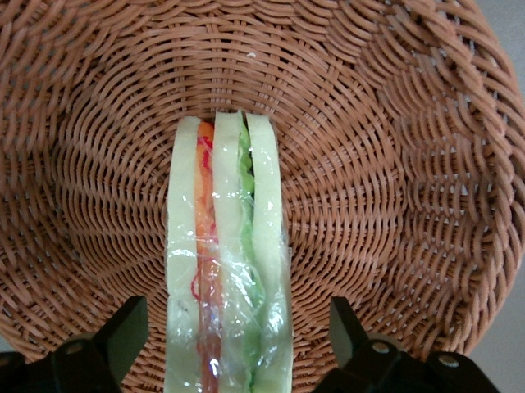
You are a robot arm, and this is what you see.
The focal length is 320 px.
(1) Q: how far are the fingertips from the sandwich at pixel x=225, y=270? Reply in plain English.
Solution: Measured from the fingertips, the sandwich at pixel x=225, y=270 is 4.4 centimetres away.
